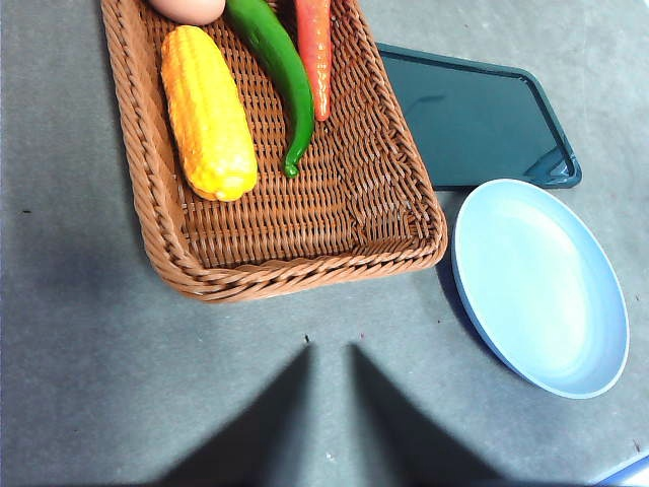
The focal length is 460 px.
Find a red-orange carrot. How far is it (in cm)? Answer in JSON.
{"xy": [315, 52], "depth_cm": 36.3}
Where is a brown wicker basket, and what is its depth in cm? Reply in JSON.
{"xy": [305, 275], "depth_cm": 26.3}
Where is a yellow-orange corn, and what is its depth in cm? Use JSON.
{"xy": [208, 113], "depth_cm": 27.6}
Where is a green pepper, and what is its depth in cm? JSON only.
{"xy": [275, 61], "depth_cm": 35.4}
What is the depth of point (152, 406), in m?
0.255
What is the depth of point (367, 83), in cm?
36.3
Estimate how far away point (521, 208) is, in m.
0.464
